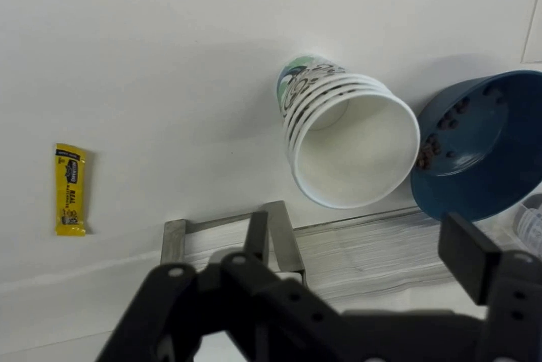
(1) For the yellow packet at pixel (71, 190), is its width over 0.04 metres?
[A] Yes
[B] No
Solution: [B]
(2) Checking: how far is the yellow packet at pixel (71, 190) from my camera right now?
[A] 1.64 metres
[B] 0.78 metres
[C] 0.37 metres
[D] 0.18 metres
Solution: [C]
